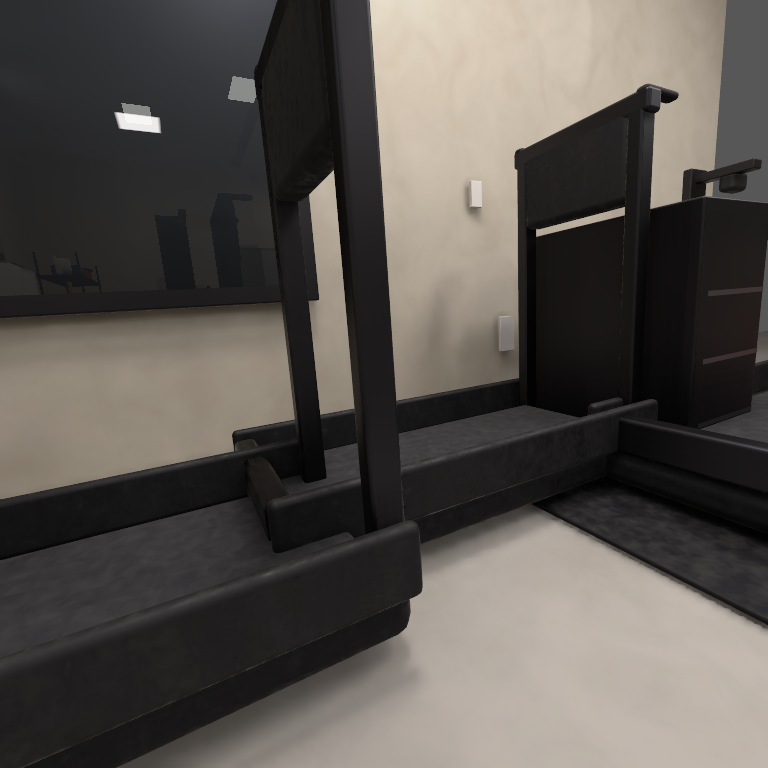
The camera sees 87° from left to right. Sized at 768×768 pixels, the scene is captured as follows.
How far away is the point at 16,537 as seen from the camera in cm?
110.4

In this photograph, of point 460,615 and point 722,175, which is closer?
point 460,615

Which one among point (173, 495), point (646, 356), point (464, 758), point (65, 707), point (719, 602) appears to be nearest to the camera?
point (65, 707)

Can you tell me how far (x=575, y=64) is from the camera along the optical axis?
8.834 feet

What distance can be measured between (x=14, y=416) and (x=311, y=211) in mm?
1562

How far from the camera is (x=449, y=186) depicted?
93.77 inches

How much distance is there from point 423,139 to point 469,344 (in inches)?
47.89

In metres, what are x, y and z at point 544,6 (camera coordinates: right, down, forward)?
(1.004, -2.361, 2.518)

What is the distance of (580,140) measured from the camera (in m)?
1.681

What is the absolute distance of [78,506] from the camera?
3.802 ft

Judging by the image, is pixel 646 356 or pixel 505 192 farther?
pixel 505 192

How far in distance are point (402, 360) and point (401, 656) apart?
5.445ft

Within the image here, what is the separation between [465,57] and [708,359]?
2091mm

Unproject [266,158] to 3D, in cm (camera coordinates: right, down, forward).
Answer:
(-35.1, -67.3, 120.1)

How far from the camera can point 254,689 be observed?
2.450ft

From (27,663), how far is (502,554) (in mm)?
1130

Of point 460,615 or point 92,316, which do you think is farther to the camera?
point 92,316

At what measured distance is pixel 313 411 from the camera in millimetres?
1346

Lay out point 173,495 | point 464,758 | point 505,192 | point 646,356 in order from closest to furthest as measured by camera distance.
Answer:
point 464,758 → point 173,495 → point 646,356 → point 505,192

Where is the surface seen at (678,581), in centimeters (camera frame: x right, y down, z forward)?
(80.2, 53.8, 109.6)

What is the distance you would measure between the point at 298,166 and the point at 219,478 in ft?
3.174

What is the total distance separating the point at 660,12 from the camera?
9.826 feet

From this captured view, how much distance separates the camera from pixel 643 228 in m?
1.543
